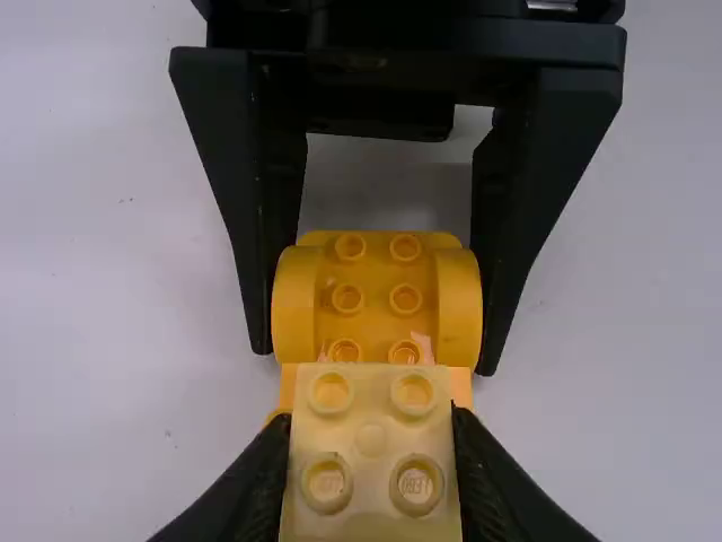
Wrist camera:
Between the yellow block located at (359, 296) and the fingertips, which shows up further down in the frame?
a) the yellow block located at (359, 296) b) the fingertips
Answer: b)
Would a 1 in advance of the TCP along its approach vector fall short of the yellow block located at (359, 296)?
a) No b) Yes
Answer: b)
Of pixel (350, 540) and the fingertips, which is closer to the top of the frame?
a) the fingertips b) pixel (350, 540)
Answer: a)
